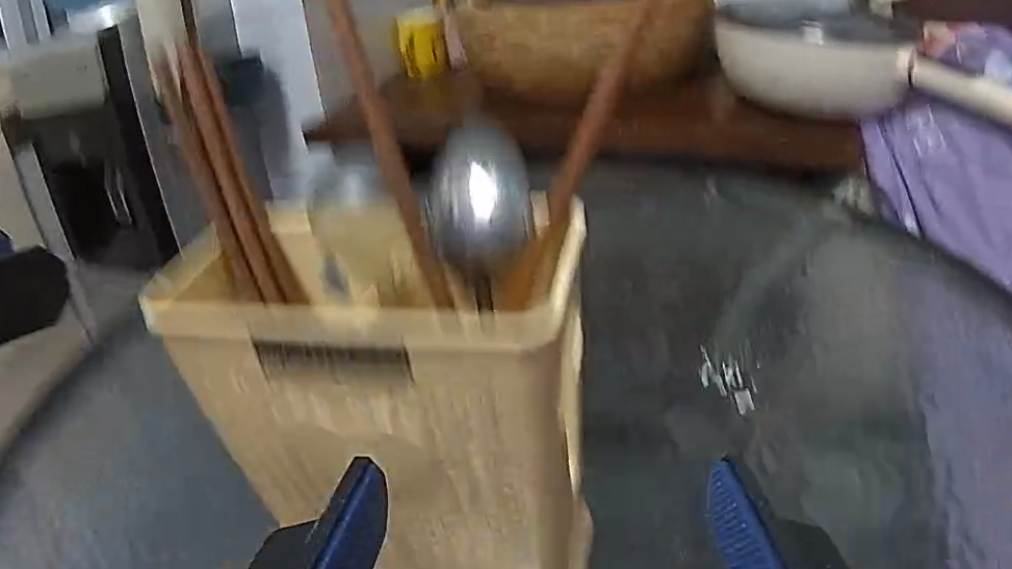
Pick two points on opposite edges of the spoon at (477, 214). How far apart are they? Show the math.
Physical size ≈ 3.5 cm
Edges: (429, 222), (531, 207)
Apparent size = √((531 - 429)² + (222 - 207)²) = 103 px
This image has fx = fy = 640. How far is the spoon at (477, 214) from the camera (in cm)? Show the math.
Depth = focal length × physical size / apparent size = 640 × 3.5 / 103 = 21.7 cm
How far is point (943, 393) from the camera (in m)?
0.330
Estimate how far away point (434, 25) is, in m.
1.081
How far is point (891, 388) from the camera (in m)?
0.342
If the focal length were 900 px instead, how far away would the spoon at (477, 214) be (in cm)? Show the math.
Depth = focal length × physical size / apparent size = 900 × 3.5 / 103 = 30.6 cm
